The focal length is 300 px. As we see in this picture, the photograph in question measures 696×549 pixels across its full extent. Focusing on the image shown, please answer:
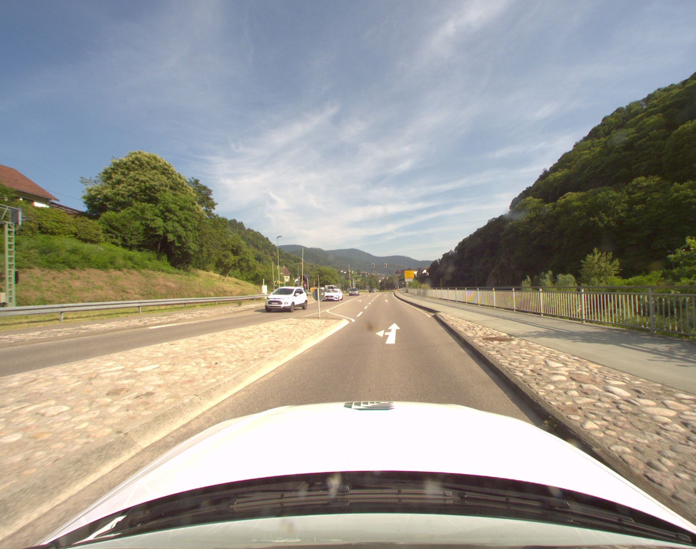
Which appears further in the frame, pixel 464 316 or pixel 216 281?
pixel 216 281

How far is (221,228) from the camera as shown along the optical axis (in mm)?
55608

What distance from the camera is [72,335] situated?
9.78m

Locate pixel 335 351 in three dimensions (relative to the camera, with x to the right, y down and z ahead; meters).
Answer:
(-0.26, 1.78, 6.99)

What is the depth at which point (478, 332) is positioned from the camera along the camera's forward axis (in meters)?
8.60

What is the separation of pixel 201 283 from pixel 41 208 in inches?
656

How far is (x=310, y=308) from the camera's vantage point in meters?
22.4

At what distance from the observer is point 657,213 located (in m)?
75.2

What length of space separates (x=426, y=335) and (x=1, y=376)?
9.01 m

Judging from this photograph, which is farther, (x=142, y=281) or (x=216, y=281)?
(x=216, y=281)

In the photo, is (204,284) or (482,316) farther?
(204,284)

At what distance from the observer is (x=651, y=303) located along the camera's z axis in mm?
7111

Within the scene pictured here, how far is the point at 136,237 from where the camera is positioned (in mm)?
39485

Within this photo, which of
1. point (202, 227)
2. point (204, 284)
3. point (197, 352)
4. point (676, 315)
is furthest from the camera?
point (202, 227)

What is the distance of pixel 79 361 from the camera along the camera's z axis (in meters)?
5.57

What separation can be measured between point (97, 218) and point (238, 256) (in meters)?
20.2

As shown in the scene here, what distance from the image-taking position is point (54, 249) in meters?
28.3

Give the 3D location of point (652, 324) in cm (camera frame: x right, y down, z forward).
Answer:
(758, 123, 707)

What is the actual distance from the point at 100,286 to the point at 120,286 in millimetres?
1918

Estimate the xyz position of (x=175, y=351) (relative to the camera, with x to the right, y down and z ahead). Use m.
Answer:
(-3.46, 1.56, 6.27)

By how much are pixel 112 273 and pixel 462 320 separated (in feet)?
112

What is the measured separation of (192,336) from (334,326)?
4523 mm

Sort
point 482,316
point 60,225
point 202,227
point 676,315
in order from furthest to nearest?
1. point 202,227
2. point 60,225
3. point 482,316
4. point 676,315
